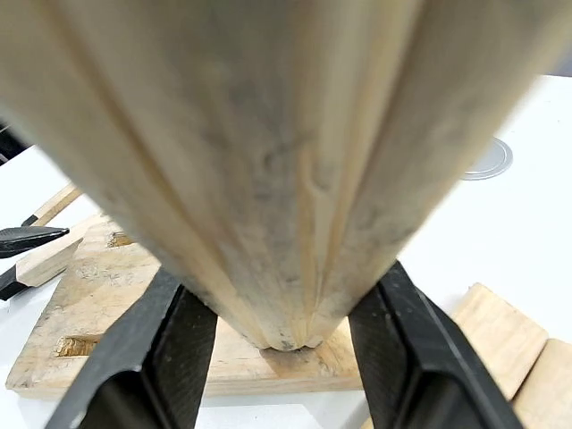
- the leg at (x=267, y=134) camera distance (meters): 0.036
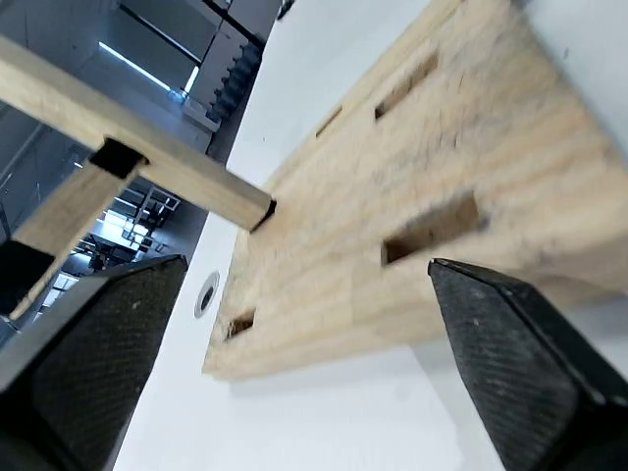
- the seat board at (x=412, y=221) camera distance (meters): 0.119
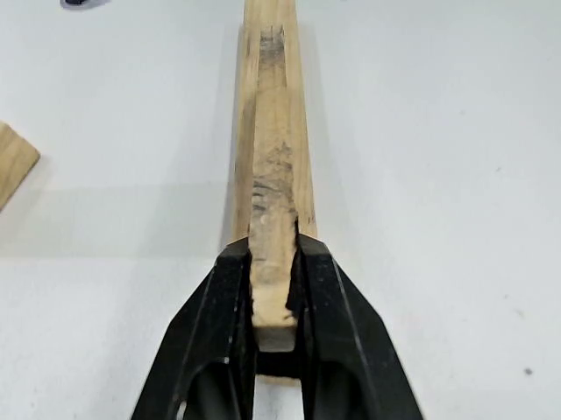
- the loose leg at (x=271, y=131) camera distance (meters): 0.101
